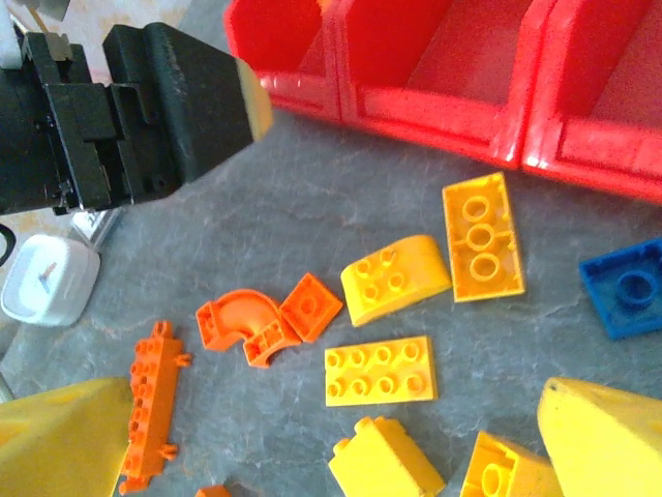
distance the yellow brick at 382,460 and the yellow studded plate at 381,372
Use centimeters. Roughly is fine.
5 centimeters
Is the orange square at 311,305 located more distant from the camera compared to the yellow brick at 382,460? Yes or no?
Yes
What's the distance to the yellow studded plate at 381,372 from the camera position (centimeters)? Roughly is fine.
22 centimeters
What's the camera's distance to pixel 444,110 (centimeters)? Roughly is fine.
22 centimeters
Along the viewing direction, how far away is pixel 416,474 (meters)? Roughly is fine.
0.18 meters
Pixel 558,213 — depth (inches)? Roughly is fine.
8 inches
